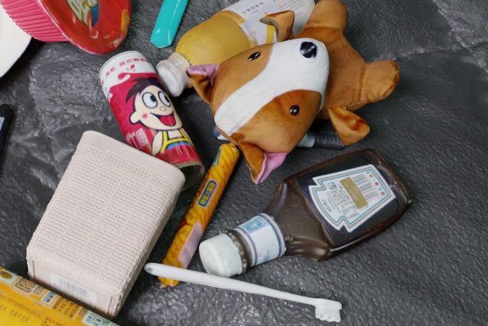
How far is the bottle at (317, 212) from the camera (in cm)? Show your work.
Endpoints: (204, 268), (400, 179)
Actual size ≈ 19.0 cm
Size in the image = √((400 - 204)² + (268 - 179)²) = 215 px
Focal length ≈ 660 px
Distance from the camera = focal length × actual size / size in the image = 660 × 19.0 / 215 = 58.3 cm
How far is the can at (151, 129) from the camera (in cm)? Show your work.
Endpoints: (115, 55), (183, 190)
Actual size ≈ 13.9 cm
Size in the image = √((183 - 115)² + (190 - 55)²) = 151 px
Distance from the camera = focal length × actual size / size in the image = 660 × 13.9 / 151 = 60.8 cm
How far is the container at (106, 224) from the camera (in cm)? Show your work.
Endpoints: (138, 150), (67, 295)
Actual size ≈ 12.8 cm
Size in the image = √((138 - 67)² + (295 - 150)²) = 161 px
Distance from the camera = focal length × actual size / size in the image = 660 × 12.8 / 161 = 52.5 cm
